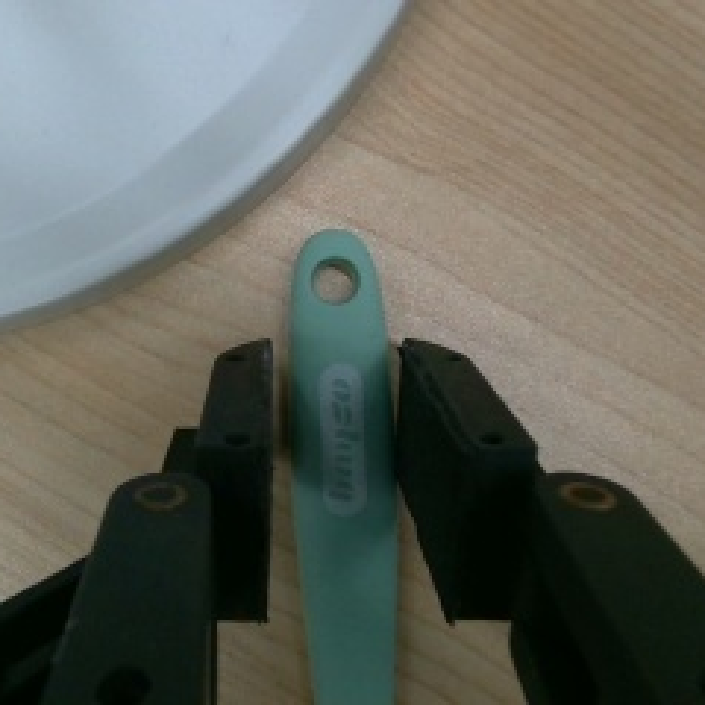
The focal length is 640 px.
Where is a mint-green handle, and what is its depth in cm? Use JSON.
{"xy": [339, 342], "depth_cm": 9.0}
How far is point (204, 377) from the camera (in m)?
0.113
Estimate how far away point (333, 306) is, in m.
0.091
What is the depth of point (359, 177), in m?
0.112
